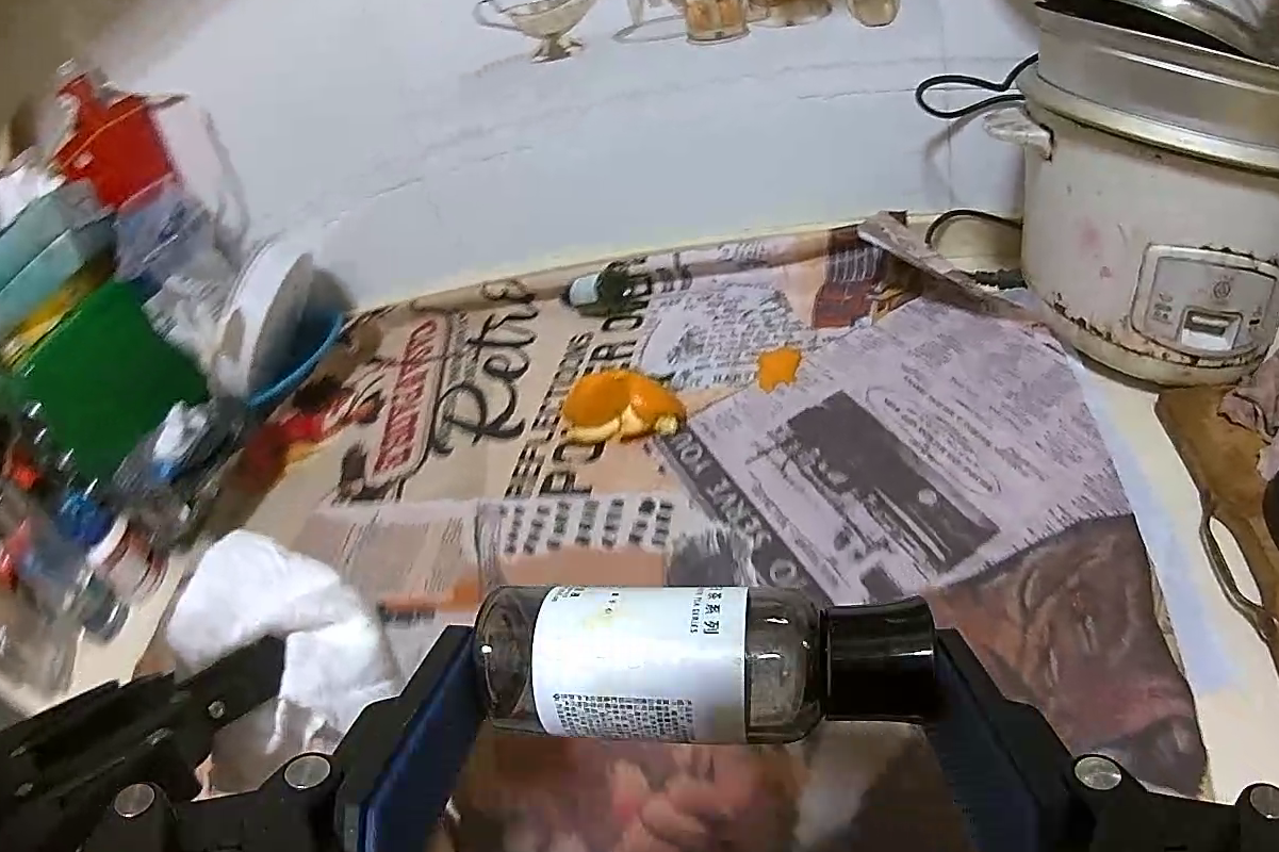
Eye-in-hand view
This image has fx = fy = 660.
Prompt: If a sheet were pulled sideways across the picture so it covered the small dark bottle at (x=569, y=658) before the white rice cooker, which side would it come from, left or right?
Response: Left.

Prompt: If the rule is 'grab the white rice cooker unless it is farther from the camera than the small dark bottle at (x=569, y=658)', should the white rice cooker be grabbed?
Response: No.

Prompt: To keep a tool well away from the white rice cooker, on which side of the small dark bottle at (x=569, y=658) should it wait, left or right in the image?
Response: Left.

